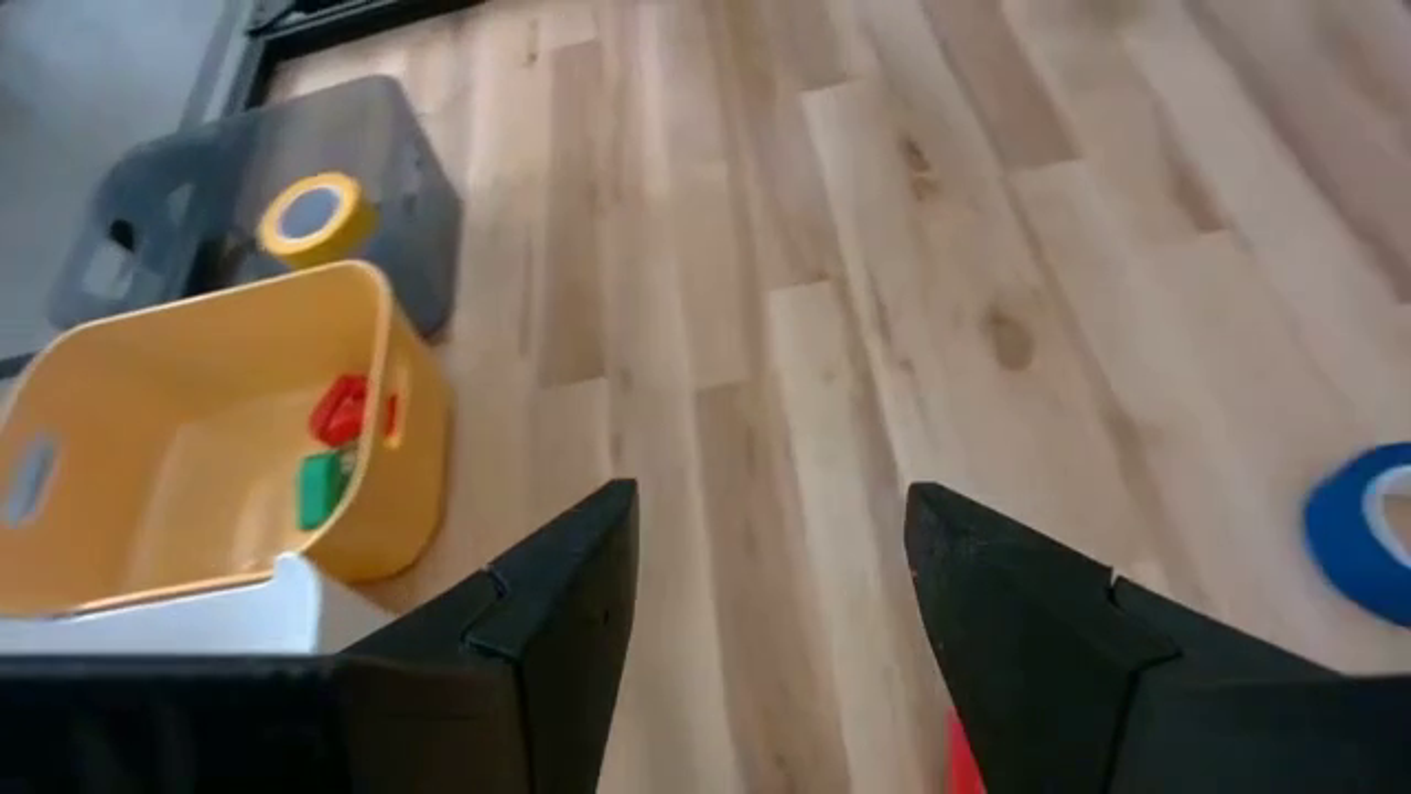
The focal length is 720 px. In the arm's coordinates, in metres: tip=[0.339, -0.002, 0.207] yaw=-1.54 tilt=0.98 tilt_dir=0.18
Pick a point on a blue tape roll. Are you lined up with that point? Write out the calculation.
Blue tape roll: at (1359, 550)
Where the gripper would land if lowered straight down: (856, 750)
Error right in the picture: about 0.185 m
Error up in the picture: about 0.054 m
Picture right, in the arm's axes = (cos(yaw), sin(yaw)) = (cos(-1.54), sin(-1.54)) = (0.031, -1.000)
Picture up, in the arm's axes = (-sin(yaw), cos(yaw)) = (1.000, 0.031)
Move = error right * picture right + error up * picture up = 0.185 * (0.031, -1.000) + 0.054 * (1.000, 0.031) = (0.060, -0.183) m
Goal = tip + move = (0.339, -0.002) + (0.060, -0.183) = (0.399, -0.185) m
Length of the move = sqrt(0.060^2 + (-0.183)^2) = 0.193 m
Lined up (within 0.02 m)? 0.193 >= 0.02, so no
